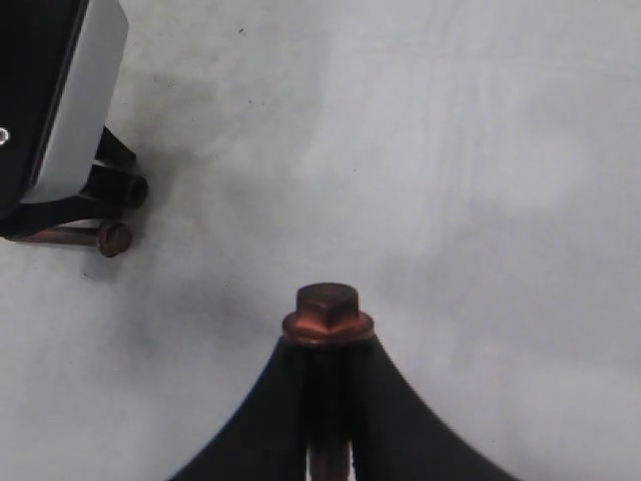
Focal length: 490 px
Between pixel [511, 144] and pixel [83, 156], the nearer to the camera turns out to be pixel [83, 156].
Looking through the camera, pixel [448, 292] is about 24 cm away.
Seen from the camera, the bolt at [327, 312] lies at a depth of 10 cm.
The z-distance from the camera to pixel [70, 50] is 15 cm.
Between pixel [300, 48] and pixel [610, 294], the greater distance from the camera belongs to pixel [300, 48].
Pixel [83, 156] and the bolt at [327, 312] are 11 cm apart.
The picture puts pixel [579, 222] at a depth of 23 cm.
